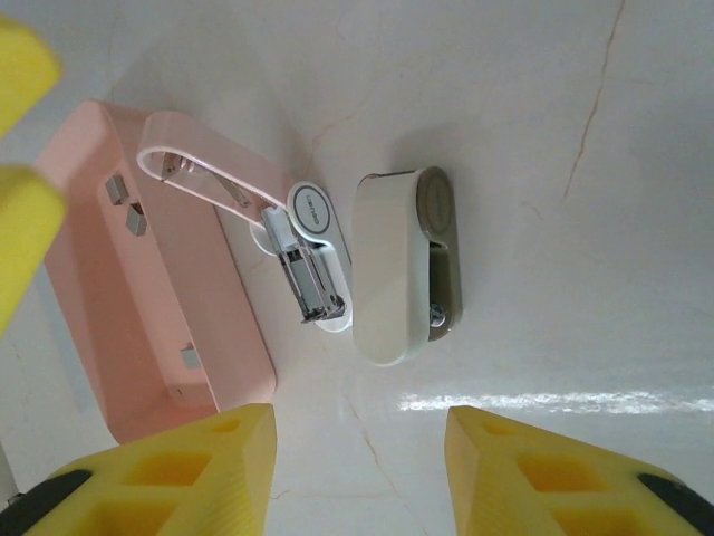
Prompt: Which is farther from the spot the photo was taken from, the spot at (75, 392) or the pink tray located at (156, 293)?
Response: The spot at (75, 392) is the farther one.

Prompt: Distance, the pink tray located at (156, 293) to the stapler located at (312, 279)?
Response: 6.1 inches

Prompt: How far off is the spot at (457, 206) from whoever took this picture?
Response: About 6.3 inches.

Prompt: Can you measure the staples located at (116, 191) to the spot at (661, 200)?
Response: The distance is about 11.4 inches.

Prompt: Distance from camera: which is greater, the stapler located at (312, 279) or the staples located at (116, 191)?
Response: the staples

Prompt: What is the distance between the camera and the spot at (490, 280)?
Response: The depth is 6.3 inches.

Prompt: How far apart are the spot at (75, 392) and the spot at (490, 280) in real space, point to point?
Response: Roughly 16.7 inches in a straight line.

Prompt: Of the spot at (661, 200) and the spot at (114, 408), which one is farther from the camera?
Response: My answer is the spot at (114, 408).

